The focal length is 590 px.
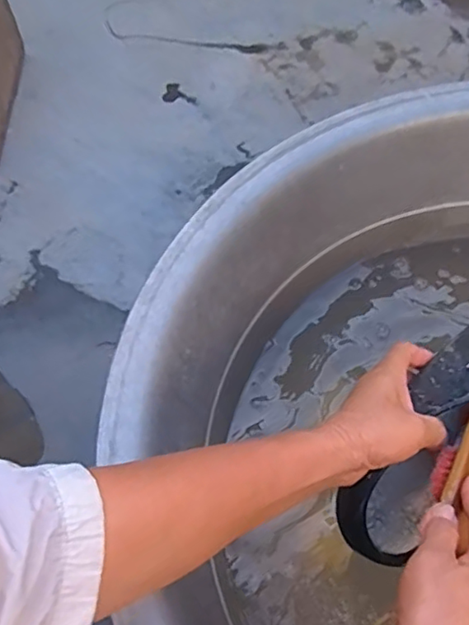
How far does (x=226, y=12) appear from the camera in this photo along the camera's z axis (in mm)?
1089

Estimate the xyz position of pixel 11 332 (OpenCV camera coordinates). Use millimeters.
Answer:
(-279, 30, 772)

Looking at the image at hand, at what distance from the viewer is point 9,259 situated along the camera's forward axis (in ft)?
2.746

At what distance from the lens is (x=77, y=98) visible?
100.0 centimetres

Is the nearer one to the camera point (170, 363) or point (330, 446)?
point (330, 446)

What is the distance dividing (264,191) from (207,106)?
45.8 centimetres

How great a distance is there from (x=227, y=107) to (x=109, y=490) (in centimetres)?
80.5

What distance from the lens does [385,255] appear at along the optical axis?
692mm

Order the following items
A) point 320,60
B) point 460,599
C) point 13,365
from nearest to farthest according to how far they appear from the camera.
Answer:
point 460,599, point 13,365, point 320,60

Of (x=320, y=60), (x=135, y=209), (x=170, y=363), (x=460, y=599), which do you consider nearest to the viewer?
(x=460, y=599)

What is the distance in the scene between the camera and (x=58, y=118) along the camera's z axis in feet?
3.206

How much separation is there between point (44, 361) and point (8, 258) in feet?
0.577

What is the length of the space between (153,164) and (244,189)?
383mm

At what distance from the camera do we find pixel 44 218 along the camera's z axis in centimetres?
87.2

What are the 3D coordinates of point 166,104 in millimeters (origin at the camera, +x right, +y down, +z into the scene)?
(-102, -320, 987)

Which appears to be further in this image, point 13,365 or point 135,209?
point 135,209

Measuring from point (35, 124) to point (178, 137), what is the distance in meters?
0.222

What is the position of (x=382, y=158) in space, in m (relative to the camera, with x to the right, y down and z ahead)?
(0.155, -0.156, 0.626)

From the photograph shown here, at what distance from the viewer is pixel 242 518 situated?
0.329 metres

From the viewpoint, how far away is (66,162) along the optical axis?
3.036 ft

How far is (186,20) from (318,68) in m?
0.250

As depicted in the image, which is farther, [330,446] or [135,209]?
[135,209]

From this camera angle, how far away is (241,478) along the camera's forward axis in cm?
32.6
